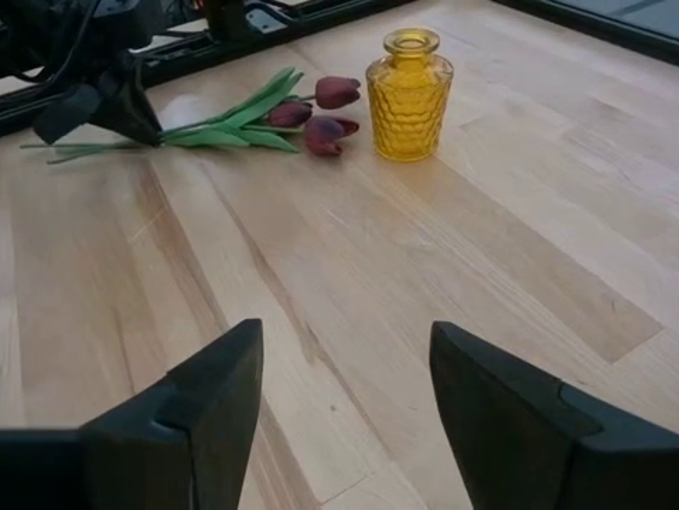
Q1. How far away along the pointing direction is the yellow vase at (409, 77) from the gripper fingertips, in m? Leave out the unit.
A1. 0.306

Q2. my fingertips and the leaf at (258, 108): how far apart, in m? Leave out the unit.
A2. 0.408

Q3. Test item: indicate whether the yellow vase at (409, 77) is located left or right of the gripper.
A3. right

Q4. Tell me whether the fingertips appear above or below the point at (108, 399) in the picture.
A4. Above

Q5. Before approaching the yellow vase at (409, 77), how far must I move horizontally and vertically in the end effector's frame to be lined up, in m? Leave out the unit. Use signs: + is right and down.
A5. [0.073, -0.063]

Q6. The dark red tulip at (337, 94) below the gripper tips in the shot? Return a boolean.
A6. False

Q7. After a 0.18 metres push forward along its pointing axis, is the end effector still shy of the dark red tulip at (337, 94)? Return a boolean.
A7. True

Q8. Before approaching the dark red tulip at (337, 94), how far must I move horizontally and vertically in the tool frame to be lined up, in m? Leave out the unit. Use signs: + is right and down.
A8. [0.019, -0.048]

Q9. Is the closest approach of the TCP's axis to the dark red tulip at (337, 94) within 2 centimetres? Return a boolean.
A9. False

